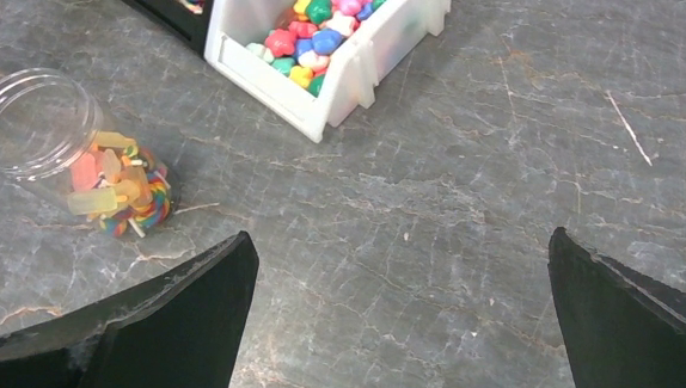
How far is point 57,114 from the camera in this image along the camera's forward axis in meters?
0.302

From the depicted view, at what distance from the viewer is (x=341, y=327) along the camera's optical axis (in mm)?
343

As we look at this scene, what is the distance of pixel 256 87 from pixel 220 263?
11.12 inches

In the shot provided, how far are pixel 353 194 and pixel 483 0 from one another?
21.0 cm

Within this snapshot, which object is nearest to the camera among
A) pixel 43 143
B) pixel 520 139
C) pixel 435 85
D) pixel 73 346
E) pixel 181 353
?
pixel 73 346

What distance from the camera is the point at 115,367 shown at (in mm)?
83

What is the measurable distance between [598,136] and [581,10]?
124mm

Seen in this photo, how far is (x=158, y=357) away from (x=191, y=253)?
0.965 ft

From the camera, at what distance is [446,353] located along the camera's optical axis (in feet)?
1.066

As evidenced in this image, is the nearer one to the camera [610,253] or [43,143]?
[43,143]

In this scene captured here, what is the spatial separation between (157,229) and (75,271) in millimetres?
61

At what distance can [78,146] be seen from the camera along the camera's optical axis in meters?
0.296

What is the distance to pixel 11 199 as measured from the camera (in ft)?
1.387

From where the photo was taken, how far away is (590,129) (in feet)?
1.214

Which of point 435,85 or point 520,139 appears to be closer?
point 520,139

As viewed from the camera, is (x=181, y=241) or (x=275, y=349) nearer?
(x=275, y=349)

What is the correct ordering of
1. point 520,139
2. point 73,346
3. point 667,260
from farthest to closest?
1. point 520,139
2. point 667,260
3. point 73,346

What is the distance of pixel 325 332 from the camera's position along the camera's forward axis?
1.126 ft

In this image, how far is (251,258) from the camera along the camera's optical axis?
0.496 ft

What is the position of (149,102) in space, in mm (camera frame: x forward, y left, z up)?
(441, 155, 75)

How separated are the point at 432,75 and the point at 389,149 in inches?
2.97

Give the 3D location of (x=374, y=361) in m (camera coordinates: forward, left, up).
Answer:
(0.331, -0.021, -0.107)

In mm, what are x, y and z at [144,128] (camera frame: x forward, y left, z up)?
(432, 156, 53)
